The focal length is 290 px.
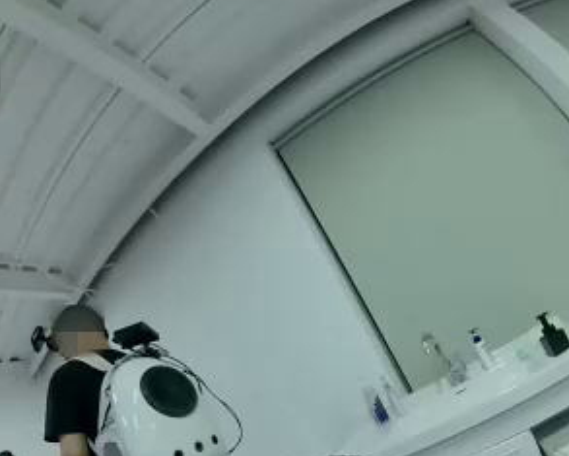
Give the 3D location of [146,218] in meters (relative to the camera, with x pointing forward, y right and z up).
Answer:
(2.307, -1.061, 0.107)

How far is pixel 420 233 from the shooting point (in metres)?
1.409

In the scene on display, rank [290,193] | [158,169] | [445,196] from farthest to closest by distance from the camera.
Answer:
[158,169]
[290,193]
[445,196]

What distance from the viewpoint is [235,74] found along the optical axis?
1858 mm

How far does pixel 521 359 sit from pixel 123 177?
253.8cm

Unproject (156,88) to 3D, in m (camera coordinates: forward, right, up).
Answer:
(1.569, -0.682, 0.753)

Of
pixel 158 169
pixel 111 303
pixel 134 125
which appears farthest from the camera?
pixel 111 303

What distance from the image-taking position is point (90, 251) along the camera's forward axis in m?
2.376

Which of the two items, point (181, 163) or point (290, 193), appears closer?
point (290, 193)

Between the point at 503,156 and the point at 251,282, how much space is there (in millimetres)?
1521

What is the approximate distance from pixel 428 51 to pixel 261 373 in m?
2.187

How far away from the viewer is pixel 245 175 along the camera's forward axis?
1867 mm

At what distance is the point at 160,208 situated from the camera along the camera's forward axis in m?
2.237

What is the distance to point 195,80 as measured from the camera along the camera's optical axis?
1.803 metres

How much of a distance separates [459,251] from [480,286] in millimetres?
205

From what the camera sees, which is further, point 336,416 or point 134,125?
point 134,125

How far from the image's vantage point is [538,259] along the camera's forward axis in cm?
108.2

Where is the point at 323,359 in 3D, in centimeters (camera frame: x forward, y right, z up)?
(129.8, 17.2, -62.6)

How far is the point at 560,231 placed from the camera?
1063 mm

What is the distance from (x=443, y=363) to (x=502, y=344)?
0.387 meters

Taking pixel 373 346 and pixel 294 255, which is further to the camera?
pixel 294 255

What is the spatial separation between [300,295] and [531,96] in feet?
5.637

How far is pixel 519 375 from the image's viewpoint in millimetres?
668
